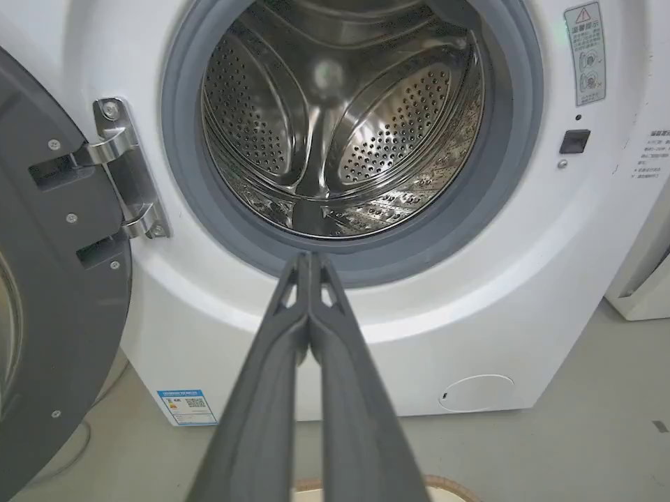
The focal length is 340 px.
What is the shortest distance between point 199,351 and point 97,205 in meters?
0.246

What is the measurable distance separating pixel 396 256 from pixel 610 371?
1.873ft

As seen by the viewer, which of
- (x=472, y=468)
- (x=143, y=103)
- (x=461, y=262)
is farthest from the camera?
(x=472, y=468)

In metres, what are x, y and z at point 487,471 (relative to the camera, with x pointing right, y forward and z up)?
(0.234, 0.539, -0.341)

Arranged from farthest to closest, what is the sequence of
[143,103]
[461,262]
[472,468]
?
[472,468]
[461,262]
[143,103]

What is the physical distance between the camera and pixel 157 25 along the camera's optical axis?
0.243 meters

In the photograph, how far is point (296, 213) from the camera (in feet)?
1.539

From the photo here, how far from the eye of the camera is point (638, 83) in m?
0.277

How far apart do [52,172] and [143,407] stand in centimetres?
53.7

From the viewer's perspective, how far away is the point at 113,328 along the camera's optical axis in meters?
0.316

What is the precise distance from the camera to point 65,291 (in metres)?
0.270

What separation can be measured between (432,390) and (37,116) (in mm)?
560

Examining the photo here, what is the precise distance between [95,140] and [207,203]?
0.358ft

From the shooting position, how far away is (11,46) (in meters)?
0.223

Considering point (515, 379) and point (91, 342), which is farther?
point (515, 379)

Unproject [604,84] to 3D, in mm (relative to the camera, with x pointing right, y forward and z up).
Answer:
(228, 291, 142)

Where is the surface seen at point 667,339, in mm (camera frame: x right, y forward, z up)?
(686, 720, -183)

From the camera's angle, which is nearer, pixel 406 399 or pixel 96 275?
pixel 96 275

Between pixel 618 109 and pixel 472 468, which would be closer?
pixel 618 109

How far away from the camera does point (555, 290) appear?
41.1 centimetres

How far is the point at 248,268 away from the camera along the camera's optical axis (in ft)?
1.291

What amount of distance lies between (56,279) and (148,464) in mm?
444

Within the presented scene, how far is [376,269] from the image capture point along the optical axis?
1.318ft
